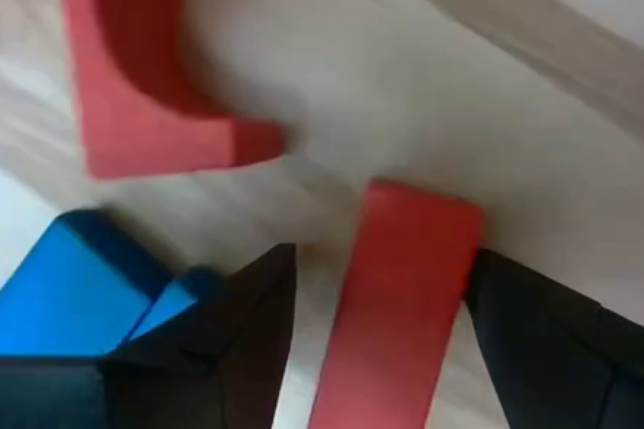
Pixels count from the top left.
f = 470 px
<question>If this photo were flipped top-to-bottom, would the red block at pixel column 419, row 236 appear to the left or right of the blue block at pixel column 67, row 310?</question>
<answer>right</answer>
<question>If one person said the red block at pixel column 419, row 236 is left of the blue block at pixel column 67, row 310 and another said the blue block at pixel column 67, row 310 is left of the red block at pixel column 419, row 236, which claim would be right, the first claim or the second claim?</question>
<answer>the second claim</answer>
